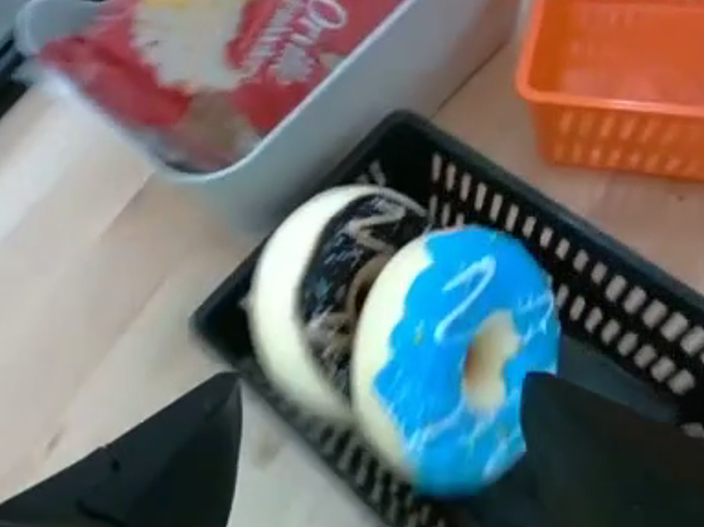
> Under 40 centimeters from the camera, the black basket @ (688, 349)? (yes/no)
yes
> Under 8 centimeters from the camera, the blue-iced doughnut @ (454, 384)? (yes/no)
no
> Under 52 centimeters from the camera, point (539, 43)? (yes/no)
yes
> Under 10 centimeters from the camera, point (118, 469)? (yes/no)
yes
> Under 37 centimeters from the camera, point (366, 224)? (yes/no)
yes
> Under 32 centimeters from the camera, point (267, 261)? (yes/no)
yes
